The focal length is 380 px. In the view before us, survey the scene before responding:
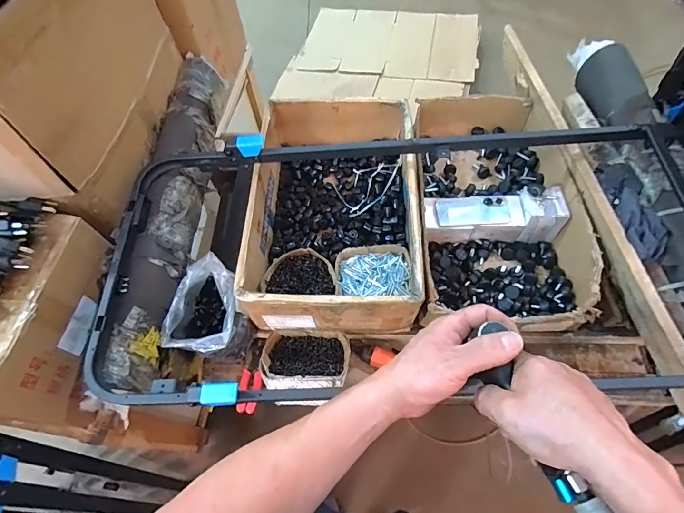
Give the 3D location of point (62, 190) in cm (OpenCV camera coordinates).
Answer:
(-50.1, -11.8, 68.6)

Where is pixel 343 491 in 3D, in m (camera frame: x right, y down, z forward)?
(0.006, 0.792, 1.290)

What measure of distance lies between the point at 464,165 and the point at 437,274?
34.9 centimetres

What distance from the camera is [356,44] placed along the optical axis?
7.282 ft

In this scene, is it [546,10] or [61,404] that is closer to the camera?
[61,404]

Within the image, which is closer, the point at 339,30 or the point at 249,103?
the point at 249,103

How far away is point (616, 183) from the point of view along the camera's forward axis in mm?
775

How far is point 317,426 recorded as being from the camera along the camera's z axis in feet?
1.195

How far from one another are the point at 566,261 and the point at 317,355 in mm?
583

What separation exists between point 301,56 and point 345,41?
277 millimetres

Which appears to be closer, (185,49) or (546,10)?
(185,49)

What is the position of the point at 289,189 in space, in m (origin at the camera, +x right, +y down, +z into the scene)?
(-0.134, -0.172, 0.986)

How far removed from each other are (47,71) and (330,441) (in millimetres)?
696

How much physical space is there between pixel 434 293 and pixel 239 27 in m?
1.083

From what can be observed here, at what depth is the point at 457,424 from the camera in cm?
121.2

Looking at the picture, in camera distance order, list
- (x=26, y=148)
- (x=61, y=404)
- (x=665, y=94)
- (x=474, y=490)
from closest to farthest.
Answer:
(x=26, y=148)
(x=61, y=404)
(x=665, y=94)
(x=474, y=490)

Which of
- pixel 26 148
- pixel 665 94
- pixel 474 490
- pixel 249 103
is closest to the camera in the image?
pixel 26 148

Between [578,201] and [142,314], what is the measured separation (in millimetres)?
897

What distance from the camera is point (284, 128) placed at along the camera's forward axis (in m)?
0.988

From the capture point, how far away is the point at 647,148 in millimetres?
780

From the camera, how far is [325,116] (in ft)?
3.158

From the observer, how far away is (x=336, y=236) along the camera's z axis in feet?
3.050

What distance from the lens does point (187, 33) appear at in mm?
982
